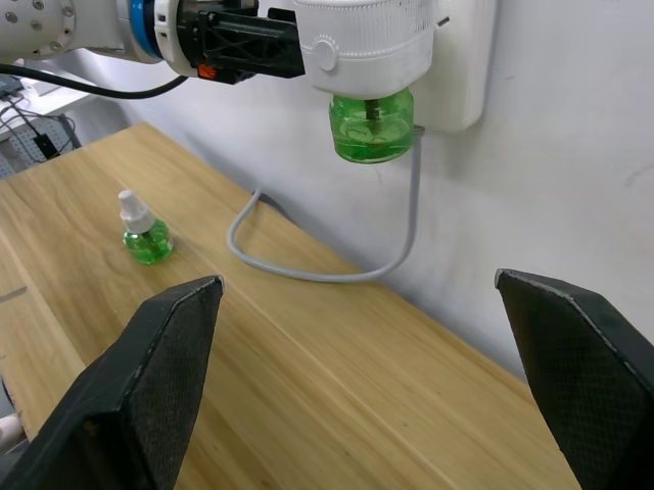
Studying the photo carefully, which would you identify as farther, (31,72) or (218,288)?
(31,72)

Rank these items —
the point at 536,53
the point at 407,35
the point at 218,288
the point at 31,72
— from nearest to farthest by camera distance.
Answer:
1. the point at 218,288
2. the point at 407,35
3. the point at 536,53
4. the point at 31,72

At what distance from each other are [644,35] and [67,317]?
0.452m

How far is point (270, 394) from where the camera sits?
316 mm

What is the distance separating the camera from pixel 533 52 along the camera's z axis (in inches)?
7.87

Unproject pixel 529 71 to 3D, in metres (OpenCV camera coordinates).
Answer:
(0.107, -0.091, 0.207)

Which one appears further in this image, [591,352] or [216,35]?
[216,35]

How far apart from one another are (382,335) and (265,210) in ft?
0.657

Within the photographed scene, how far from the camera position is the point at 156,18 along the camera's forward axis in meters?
0.229

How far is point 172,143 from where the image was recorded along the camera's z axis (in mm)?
561

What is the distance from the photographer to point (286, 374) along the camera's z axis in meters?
0.326

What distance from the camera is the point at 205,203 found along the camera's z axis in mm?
469

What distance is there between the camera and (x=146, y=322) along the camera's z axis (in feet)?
0.235

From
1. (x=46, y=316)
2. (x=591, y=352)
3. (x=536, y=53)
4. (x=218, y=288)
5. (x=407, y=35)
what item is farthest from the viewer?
(x=46, y=316)

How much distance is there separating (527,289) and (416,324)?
275 millimetres

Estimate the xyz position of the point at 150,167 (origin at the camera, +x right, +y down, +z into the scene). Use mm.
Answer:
(-232, -101, 523)

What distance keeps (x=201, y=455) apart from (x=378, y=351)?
0.517 feet

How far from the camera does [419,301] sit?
0.400 meters

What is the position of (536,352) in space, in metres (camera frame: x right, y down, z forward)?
(0.045, 0.023, 0.084)

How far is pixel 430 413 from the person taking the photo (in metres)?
0.305

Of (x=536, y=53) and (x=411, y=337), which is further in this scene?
(x=411, y=337)

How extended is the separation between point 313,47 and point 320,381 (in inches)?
9.95

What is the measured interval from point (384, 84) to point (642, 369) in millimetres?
134
